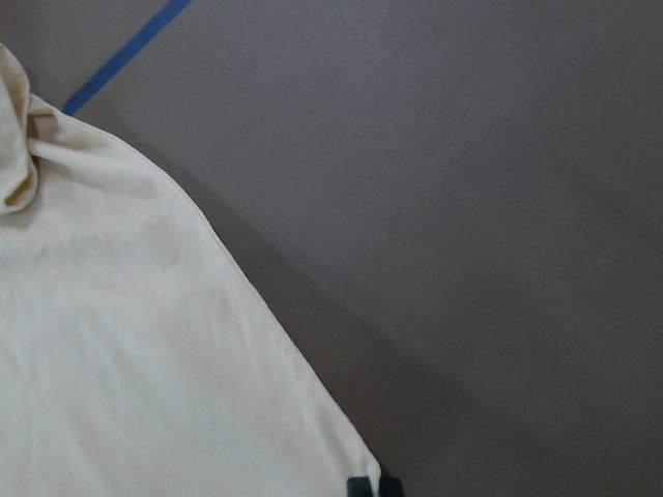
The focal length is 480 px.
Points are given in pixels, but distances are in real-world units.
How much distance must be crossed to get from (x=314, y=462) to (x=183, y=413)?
64 mm

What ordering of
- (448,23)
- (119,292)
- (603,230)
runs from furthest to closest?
(119,292)
(448,23)
(603,230)

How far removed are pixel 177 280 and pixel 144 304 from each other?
0.067ft

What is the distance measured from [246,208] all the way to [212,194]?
0.019m

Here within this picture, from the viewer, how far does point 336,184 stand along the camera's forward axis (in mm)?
209

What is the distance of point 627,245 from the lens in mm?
172

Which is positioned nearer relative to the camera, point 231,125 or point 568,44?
point 568,44

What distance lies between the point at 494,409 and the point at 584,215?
7.9cm

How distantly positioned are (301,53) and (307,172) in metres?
0.058

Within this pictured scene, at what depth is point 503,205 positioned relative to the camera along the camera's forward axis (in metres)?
0.187

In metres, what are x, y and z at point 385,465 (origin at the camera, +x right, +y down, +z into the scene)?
(0.020, 0.084, 0.185)

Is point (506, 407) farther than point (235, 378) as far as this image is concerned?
No

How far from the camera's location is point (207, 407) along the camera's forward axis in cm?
20.8

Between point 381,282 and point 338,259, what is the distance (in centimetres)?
2.1

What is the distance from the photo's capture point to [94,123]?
25.5cm

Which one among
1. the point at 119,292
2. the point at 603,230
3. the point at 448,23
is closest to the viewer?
the point at 603,230

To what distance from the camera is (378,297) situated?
19.6cm

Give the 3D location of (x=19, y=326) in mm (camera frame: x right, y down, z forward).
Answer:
(-160, 41, 243)

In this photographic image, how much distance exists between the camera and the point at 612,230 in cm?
17.4

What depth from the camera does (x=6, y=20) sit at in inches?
11.37

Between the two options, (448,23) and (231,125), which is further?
(231,125)

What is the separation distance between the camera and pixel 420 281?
19.2 centimetres

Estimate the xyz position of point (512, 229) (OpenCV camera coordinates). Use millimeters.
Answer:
(69, -7, 185)
